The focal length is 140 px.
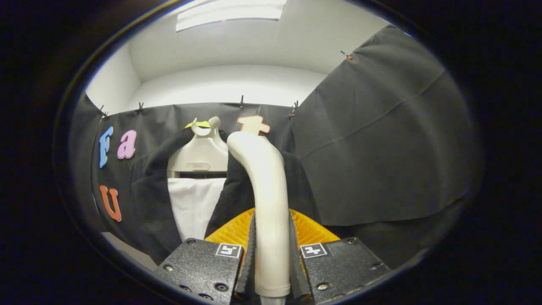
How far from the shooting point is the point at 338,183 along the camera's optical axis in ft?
1.578

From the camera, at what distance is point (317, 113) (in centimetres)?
64.4

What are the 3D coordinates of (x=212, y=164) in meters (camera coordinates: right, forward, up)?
(-0.115, 0.232, -0.021)

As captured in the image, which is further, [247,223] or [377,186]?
[377,186]

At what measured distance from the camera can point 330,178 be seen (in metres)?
0.524

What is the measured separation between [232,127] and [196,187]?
69.3 centimetres

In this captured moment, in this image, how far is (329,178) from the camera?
52.9 cm

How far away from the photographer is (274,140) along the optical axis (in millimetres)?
904

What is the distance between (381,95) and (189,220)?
1.991 feet

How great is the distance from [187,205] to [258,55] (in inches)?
64.76

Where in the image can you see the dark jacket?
[148,198]

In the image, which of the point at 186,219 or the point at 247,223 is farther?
the point at 186,219

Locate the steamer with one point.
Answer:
[266,190]

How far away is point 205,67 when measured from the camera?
3.608 feet

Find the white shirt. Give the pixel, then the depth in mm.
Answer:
(192,205), 183 mm

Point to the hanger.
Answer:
[199,155]

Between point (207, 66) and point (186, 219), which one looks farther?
point (207, 66)

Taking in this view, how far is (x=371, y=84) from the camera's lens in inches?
12.47

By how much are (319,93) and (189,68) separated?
1592 mm

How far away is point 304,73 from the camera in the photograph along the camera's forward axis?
1321 mm

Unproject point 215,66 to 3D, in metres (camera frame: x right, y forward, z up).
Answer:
(-0.684, 1.128, 1.172)
